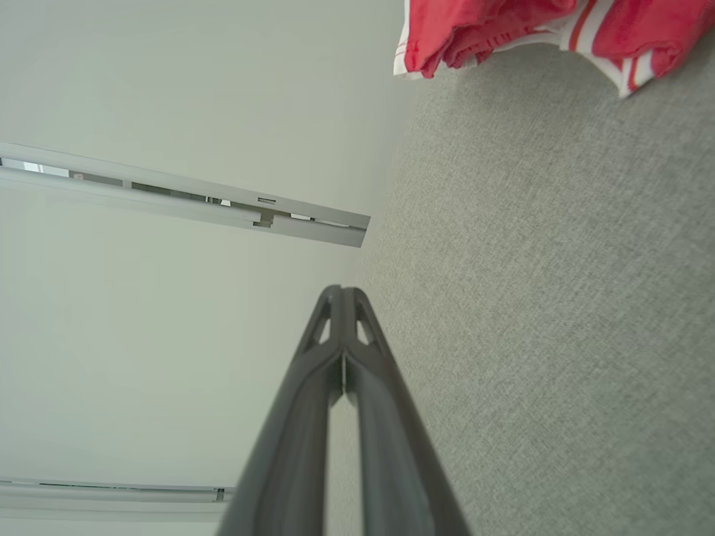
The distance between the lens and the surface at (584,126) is 0.16 metres.
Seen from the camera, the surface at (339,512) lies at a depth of 0.36 metres.
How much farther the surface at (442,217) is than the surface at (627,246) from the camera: 0.12 metres.
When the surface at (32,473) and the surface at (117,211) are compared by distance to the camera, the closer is the surface at (117,211).
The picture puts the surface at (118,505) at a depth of 0.92 metres.
